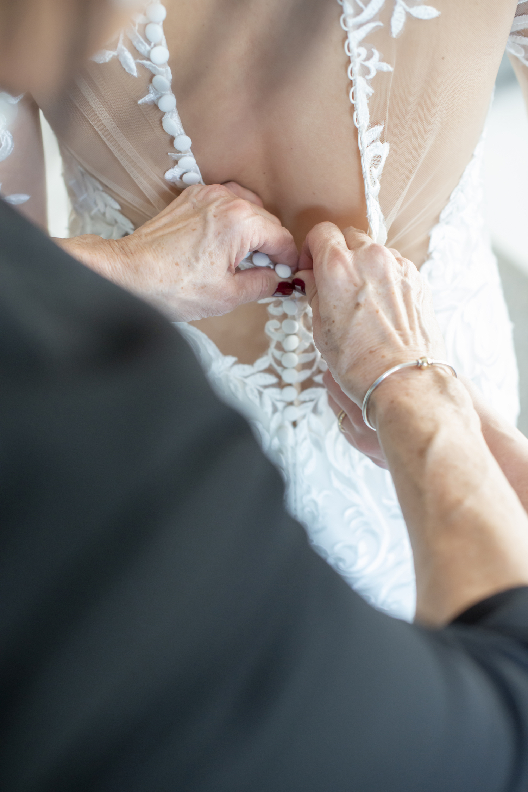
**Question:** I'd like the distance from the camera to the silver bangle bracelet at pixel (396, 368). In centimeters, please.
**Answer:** approx. 38.3cm

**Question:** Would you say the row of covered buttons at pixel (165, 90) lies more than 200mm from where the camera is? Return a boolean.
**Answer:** true

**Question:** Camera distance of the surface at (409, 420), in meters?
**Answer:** approx. 0.356m

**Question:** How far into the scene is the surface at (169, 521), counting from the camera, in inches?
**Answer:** approx. 7.3in

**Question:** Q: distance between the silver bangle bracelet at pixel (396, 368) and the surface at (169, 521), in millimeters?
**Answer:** approx. 233mm

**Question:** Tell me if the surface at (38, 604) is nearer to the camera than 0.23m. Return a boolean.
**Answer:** true

